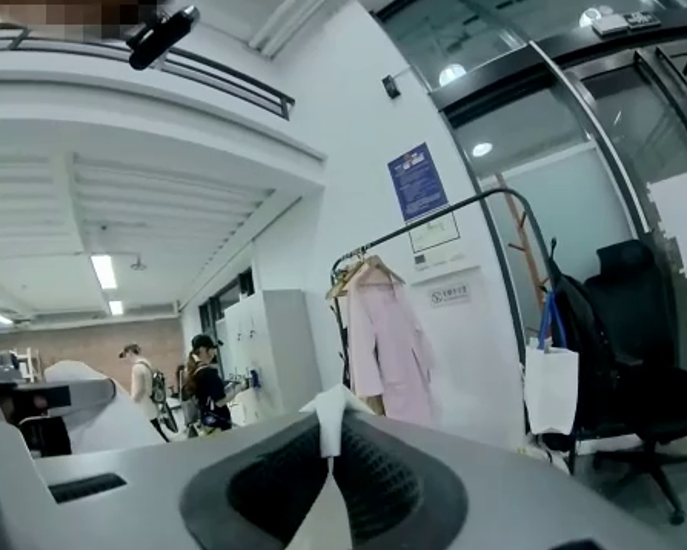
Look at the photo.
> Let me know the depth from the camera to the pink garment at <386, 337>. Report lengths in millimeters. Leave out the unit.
1008
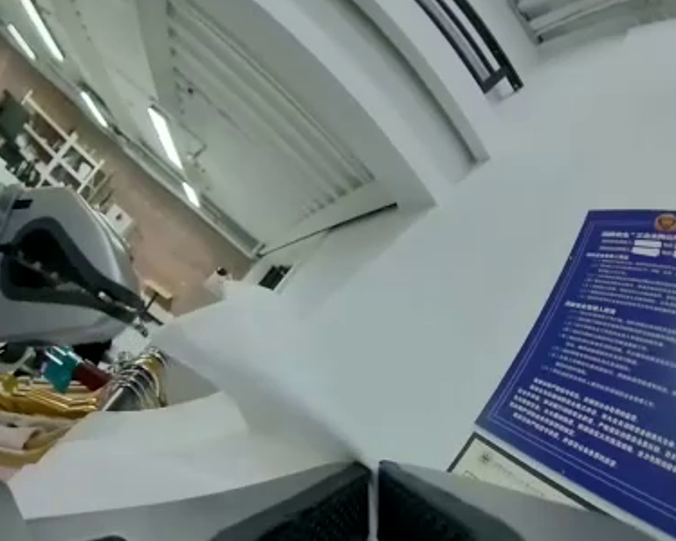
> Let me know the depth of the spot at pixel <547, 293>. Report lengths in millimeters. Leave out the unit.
365
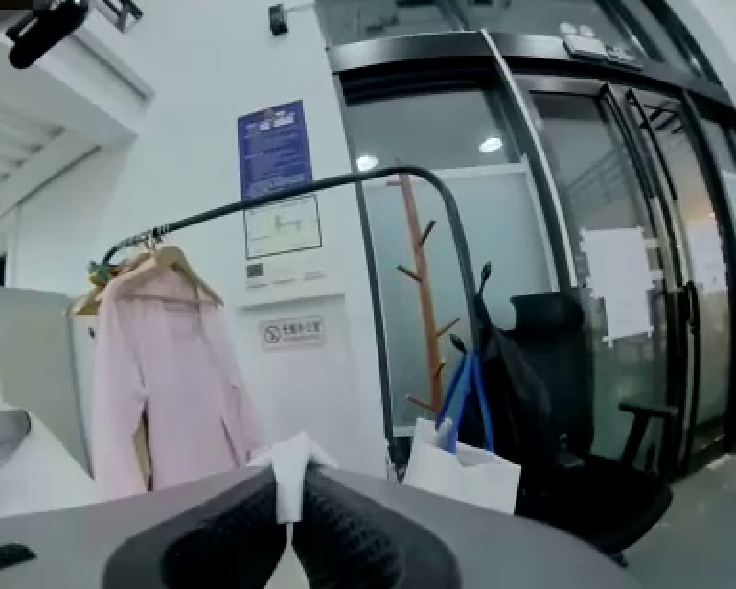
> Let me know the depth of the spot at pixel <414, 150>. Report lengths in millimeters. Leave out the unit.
1529
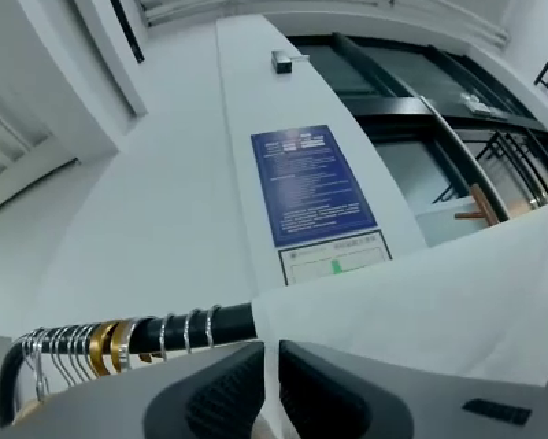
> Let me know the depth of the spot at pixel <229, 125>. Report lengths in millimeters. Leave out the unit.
809
